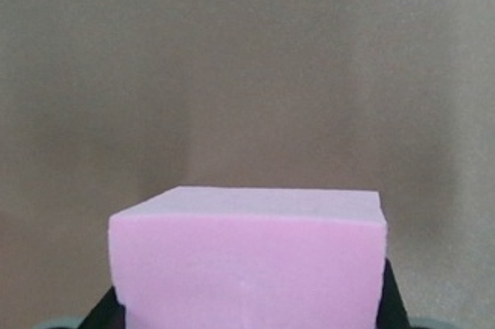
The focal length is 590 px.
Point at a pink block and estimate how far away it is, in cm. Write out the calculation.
Position in the image: (249, 288)
Edge pixels: (128, 315), (374, 319)
Size in pixels = √((374 - 128)² + (319 - 315)²) = 246 px
Actual size ≈ 5.3 cm
Depth = focal length × actual size / size in pixels = 590 × 5.3 / 246 = 12.7 cm
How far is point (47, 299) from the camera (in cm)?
18.8
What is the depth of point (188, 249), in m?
0.126
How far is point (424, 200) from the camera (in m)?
0.178
